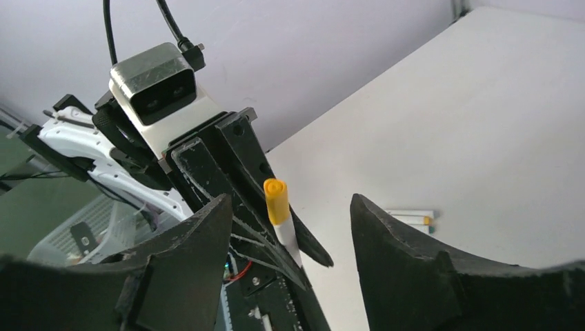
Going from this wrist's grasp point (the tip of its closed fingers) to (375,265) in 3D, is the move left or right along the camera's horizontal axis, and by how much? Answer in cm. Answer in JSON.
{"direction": "right", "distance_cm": 3.0}

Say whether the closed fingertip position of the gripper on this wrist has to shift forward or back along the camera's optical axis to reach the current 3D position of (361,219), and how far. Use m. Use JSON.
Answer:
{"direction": "back", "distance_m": 0.024}

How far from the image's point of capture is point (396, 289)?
0.085m

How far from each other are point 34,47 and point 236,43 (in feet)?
1.241

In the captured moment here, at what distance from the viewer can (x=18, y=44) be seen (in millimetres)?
546

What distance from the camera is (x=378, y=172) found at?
572 mm

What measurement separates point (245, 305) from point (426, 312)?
517 millimetres

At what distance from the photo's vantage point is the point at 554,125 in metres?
0.465

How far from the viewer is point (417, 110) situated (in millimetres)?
623

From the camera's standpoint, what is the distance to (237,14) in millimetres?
619

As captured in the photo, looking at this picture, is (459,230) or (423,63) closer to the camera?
(459,230)

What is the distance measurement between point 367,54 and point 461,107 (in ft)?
0.935

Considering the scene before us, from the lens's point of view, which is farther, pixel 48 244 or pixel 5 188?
pixel 48 244

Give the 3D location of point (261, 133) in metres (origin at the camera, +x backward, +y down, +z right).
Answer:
(-0.809, -0.087, -0.092)

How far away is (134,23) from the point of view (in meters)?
0.576

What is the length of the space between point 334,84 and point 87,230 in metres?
0.723

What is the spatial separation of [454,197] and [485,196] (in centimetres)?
4.1

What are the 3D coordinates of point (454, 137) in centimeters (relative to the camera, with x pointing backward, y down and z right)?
(-53.8, -5.1, 29.1)

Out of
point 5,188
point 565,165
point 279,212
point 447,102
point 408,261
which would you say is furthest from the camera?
point 5,188

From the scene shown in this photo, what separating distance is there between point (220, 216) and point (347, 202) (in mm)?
462

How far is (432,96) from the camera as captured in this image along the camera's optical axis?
0.627m

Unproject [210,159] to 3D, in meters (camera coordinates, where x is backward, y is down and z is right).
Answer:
(-0.200, -0.004, -0.057)

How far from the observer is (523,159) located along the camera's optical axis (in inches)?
17.87

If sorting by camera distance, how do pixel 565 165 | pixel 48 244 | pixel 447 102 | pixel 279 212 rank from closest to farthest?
pixel 279 212, pixel 565 165, pixel 447 102, pixel 48 244

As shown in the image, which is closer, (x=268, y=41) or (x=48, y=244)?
(x=268, y=41)

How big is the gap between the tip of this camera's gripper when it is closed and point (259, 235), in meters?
0.071

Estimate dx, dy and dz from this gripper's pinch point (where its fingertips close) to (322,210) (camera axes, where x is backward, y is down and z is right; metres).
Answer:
(-0.431, 0.071, 0.055)
